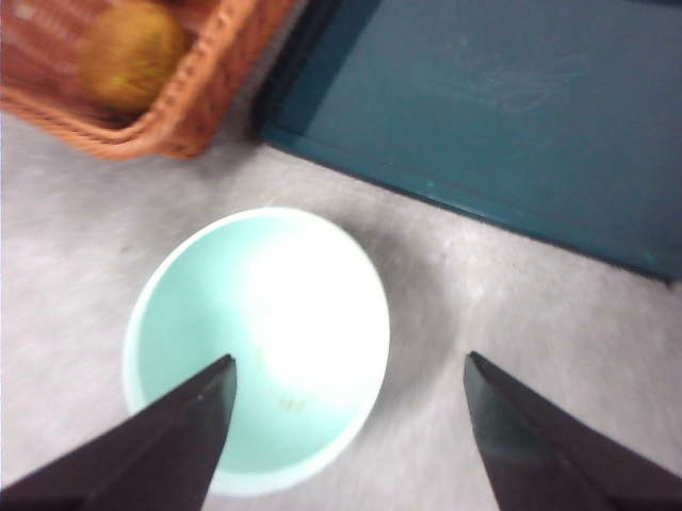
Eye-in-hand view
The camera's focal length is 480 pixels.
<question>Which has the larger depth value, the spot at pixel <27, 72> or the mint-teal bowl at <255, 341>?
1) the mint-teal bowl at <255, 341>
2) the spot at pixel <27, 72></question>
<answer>2</answer>
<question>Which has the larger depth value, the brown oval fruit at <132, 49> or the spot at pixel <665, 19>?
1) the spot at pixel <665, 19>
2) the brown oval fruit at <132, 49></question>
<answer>2</answer>
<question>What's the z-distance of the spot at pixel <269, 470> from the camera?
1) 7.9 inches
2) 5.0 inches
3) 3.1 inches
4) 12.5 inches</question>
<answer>1</answer>
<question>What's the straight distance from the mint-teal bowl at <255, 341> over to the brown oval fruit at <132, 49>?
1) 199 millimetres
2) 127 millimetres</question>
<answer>1</answer>
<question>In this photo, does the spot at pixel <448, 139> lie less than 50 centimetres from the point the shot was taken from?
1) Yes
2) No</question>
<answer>1</answer>
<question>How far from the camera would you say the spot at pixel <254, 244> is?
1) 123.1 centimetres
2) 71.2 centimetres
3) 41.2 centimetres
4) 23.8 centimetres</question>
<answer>4</answer>
